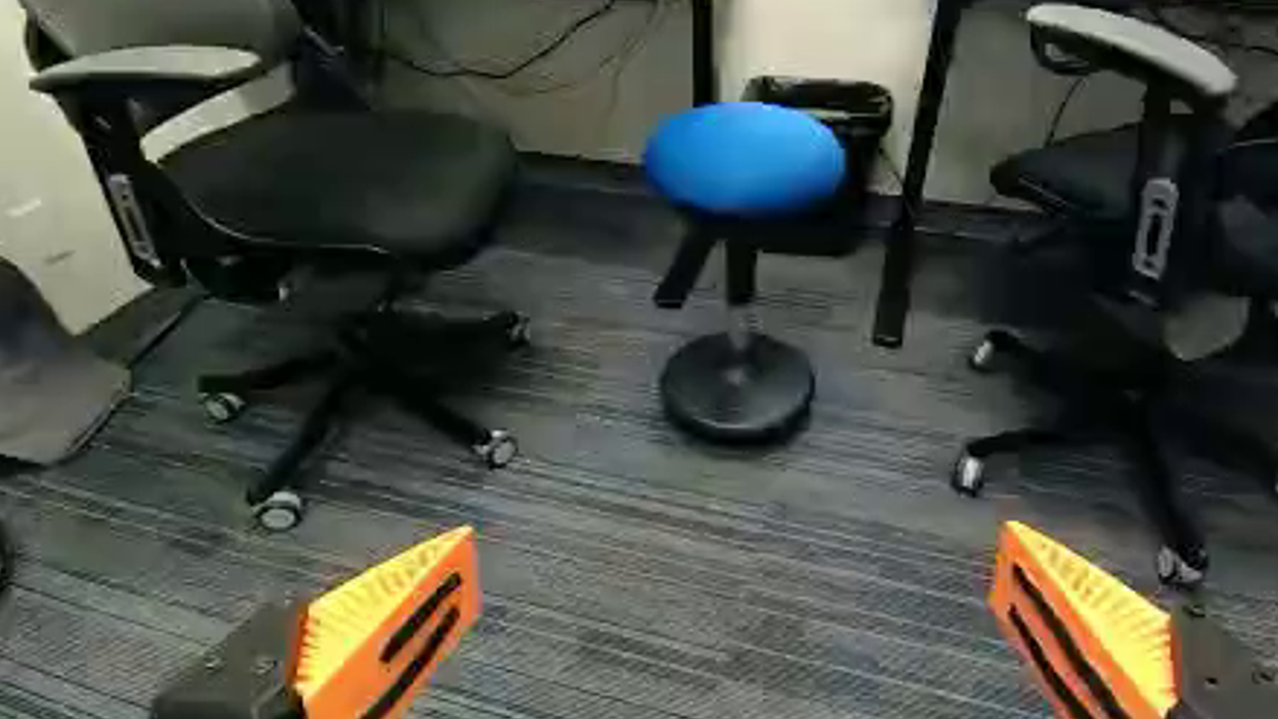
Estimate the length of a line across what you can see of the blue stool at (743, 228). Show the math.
Physical size ≈ 59.9 cm
Edges: (743, 103), (743, 441)
Apparent size = 441 − 103 = 338 px
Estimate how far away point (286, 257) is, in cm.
96.0
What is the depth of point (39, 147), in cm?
141.0
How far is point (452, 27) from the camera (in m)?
2.05
